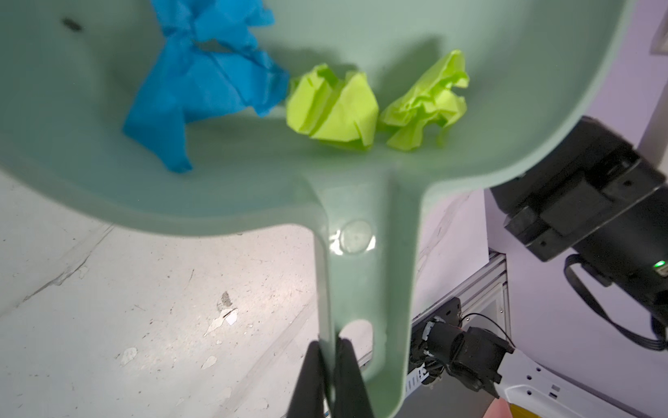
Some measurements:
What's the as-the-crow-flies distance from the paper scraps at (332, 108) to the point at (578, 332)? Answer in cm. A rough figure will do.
Looks like 85 centimetres.
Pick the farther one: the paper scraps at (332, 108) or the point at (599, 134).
The point at (599, 134) is deeper.
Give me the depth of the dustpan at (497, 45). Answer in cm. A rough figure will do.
8 centimetres or so.
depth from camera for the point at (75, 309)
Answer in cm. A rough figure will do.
About 26 centimetres from the camera.
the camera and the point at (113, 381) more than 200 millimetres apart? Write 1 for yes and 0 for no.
1
